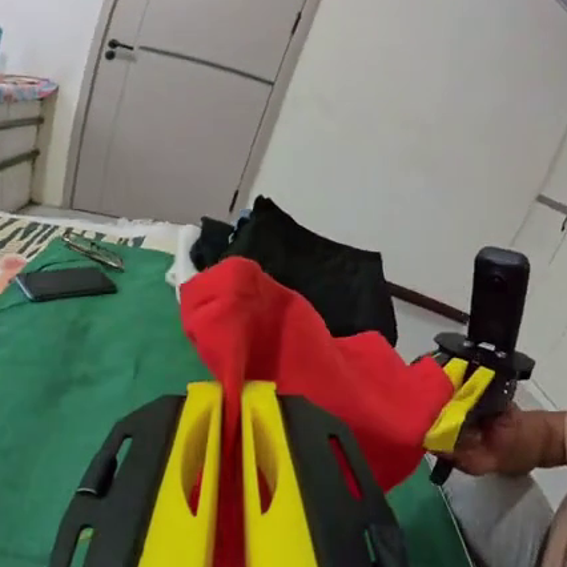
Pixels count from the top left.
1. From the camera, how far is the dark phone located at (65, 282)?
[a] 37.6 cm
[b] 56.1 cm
[b]
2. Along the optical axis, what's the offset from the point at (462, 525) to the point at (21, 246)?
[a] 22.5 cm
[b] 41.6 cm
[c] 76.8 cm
[a]
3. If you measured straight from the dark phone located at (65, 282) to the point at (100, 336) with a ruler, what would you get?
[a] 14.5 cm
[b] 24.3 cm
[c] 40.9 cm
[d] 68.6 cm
[a]
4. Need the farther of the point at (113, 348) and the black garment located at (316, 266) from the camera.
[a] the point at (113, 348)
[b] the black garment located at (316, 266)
[b]
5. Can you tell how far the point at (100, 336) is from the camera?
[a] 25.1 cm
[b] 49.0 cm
[b]
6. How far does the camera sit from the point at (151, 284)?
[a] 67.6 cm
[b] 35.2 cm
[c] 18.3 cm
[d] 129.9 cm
[a]
